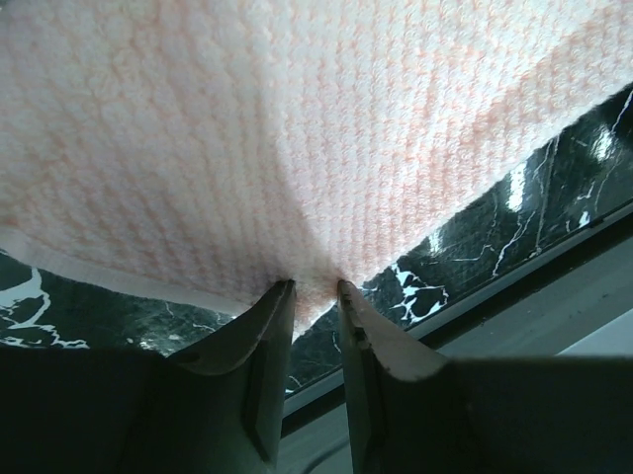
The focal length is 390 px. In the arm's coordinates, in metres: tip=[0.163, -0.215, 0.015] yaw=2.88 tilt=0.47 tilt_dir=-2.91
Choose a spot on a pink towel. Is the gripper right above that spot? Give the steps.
Pink towel: at (203, 152)
Where the gripper would land: (313, 290)
Gap right in the image ≈ -0.031 m
Gap up in the image ≈ 0.062 m
Image right, in the arm's axes = (cos(yaw), sin(yaw)) = (cos(2.88), sin(2.88)) = (-0.966, 0.259)
Image up, in the arm's axes = (-sin(yaw), cos(yaw)) = (-0.259, -0.966)
Move = gap right × image right + gap up × image up = -0.031 × (-0.966, 0.259) + 0.062 × (-0.259, -0.966) = (0.014, -0.068) m
New position = tip + move = (0.163, -0.215) + (0.014, -0.068) = (0.177, -0.283) m
Length of the move = √(0.014² + (-0.068)²) = 0.069 m
Lined up (within 0.02 m)? 0.069 ≥ 0.02, so no
